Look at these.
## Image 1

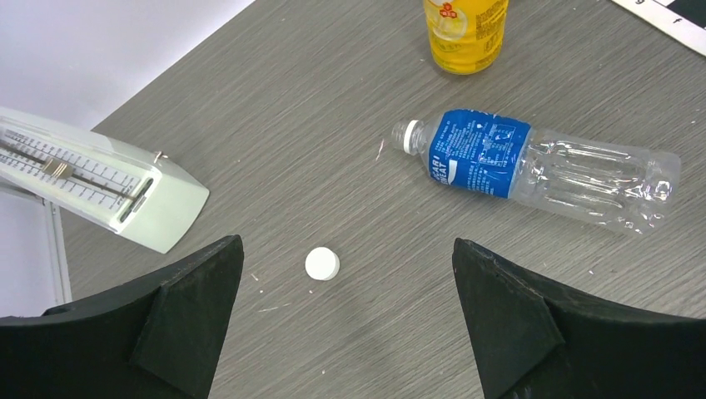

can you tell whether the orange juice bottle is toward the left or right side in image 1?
Right.
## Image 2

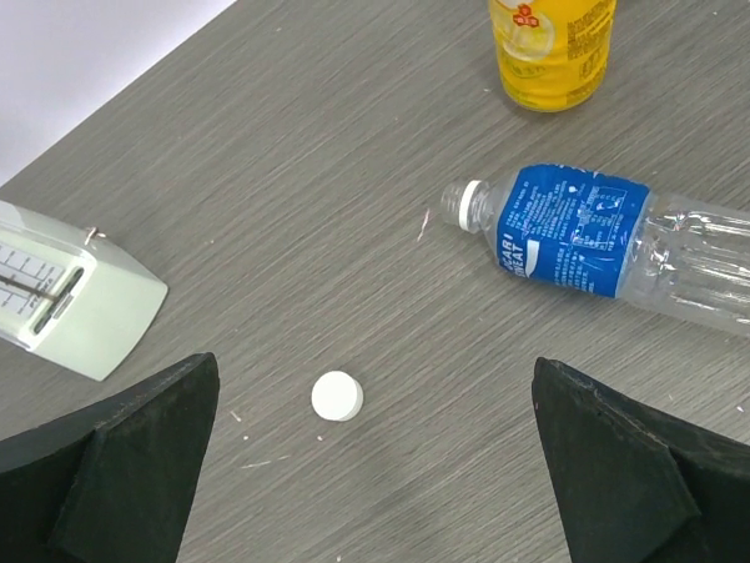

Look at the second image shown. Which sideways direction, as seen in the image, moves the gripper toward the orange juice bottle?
Right.
